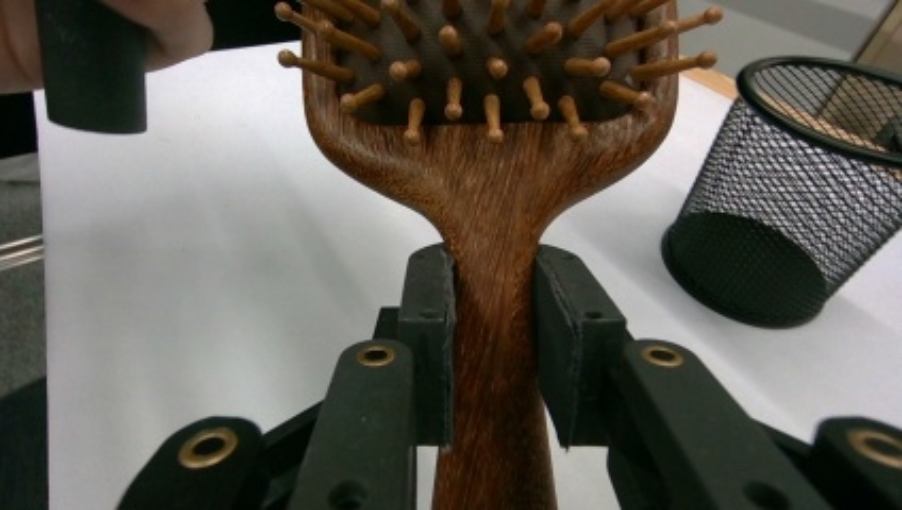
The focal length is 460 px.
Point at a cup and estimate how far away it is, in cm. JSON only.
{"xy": [794, 192], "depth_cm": 18.0}
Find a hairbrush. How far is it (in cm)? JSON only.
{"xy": [483, 181], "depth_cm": 8.5}
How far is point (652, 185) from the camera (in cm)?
30.4
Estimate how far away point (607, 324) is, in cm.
6.8
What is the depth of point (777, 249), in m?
0.199
